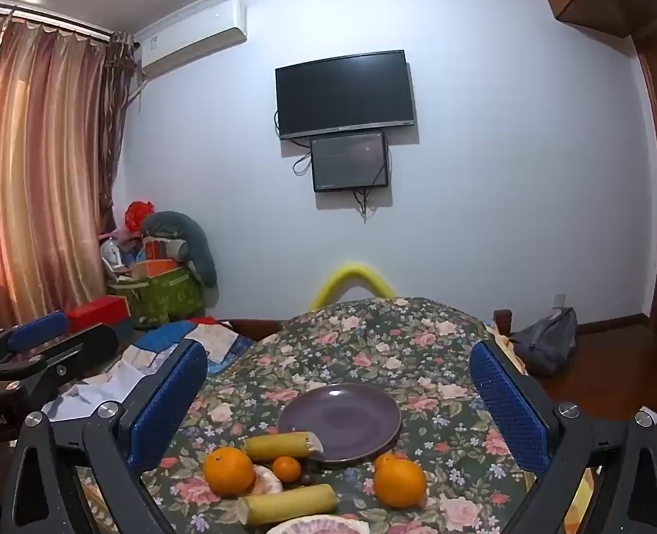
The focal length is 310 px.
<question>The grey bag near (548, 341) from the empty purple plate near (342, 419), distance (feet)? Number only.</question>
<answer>4.3</answer>
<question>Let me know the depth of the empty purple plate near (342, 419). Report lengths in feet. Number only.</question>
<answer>1.5</answer>
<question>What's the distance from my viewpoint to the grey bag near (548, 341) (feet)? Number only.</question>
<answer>4.0</answer>
